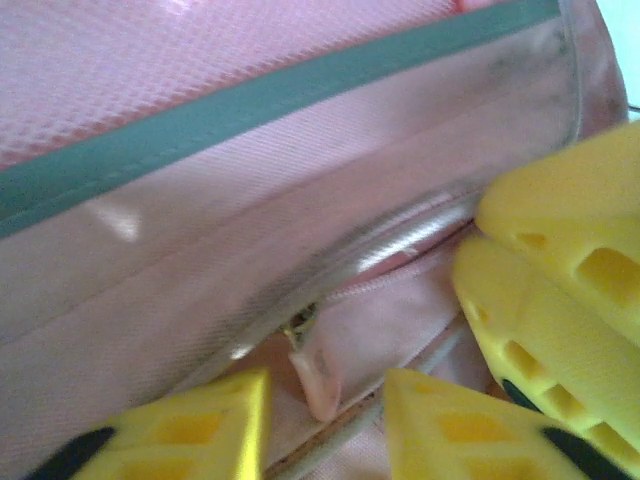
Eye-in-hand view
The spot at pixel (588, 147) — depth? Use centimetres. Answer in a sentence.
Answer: Measured from the camera, the spot at pixel (588, 147) is 7.7cm away.
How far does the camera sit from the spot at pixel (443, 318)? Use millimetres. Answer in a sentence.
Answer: The spot at pixel (443, 318) lies at roughly 116mm from the camera.
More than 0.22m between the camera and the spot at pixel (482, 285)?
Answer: No
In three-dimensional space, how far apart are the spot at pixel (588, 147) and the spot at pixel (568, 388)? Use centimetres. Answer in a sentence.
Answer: The straight-line distance between the spot at pixel (588, 147) and the spot at pixel (568, 388) is 5.0cm.
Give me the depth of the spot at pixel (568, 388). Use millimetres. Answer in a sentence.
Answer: The depth of the spot at pixel (568, 388) is 83mm.
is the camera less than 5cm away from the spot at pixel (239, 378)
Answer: No
